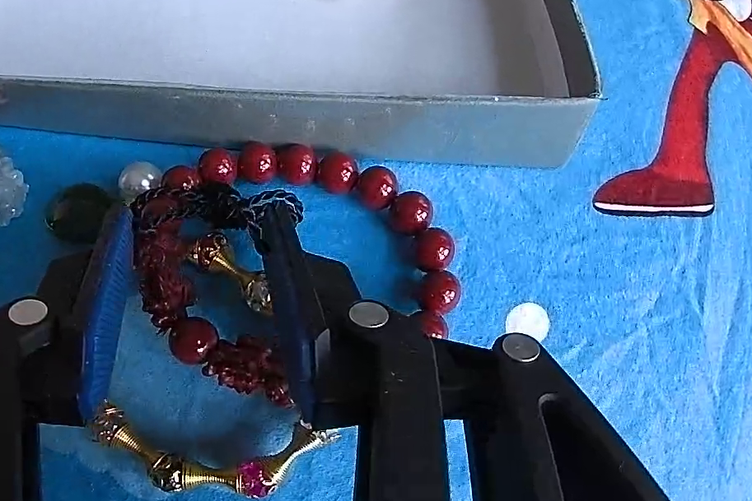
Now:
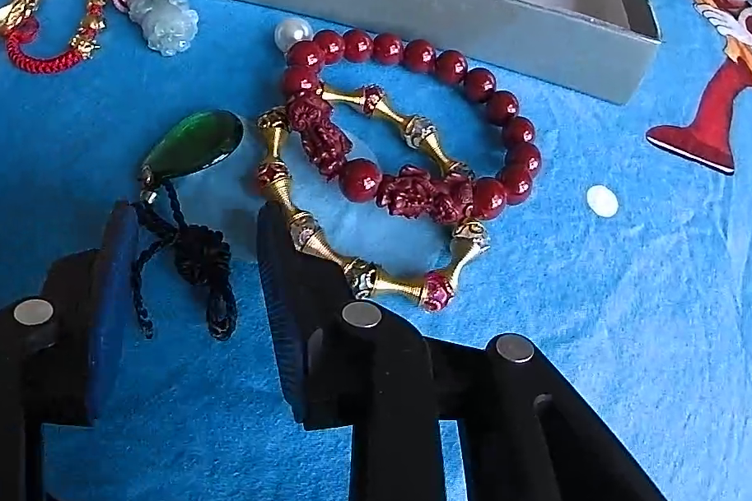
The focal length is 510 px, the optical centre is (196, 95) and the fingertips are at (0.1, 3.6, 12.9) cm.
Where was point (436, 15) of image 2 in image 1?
[302, 127]
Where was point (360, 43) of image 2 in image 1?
[221, 166]
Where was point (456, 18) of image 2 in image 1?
[327, 126]
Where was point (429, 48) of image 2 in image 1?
[307, 154]
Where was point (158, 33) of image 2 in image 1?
out of view
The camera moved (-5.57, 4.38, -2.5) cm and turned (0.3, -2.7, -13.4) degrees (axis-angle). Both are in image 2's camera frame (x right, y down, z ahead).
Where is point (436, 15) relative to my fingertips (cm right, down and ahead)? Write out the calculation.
In image 1: (302, 127)
Lens distortion: significant, but it mostly cancels in the depth
Corrected for the turn = (302, 127) rotated by (-0.3, 2.7, 13.4) degrees = (316, 157)
Shift in y = 157 - 15 = 142 px
Pixels from centre = 157 - 95 = 62 px
Depth = (focal length · move down - pixels from centre · move ahead) / shift = (510 · 4.38 - 62 · (-2.5)) / 142 = (2233.8 - (-155)) / 142 = 2388.8 / 142 = 16.8 cm
Right of the camera ≈ 8.7 cm
Down from the camera ≈ -2.9 cm
From the fingertips = (right, down, depth) - fingertips = (8.7, -2.9, 16.8) - (0.1, 3.6, 12.9) = (8.6, -6.5, 3.9) cm
Would closing now pinch that exact spot? no
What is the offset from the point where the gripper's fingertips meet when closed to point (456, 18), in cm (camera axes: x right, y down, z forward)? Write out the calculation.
In image 1: (327, 126)
Lens distortion: significant, but it mostly cancels in the depth
Corrected for the turn = (327, 126) rotated by (-0.3, 2.7, 13.4) degrees = (342, 162)
Shift in y = 162 - 18 = 144 px
Pixels from centre = 162 - 95 = 67 px
Depth = (focal length · move down - pixels from centre · move ahead) / shift = (510 · 4.38 - 67 · (-2.5)) / 144 = (2233.8 - (-167.5)) / 144 = 2401.3 / 144 = 16.7 cm
Right of the camera ≈ 9.5 cm
Down from the camera ≈ -2.8 cm
From the fingertips = (right, down, depth) - fingertips = (9.5, -2.8, 16.7) - (0.1, 3.6, 12.9) = (9.4, -6.4, 3.8) cm
Would closing now pinch that exact spot? no
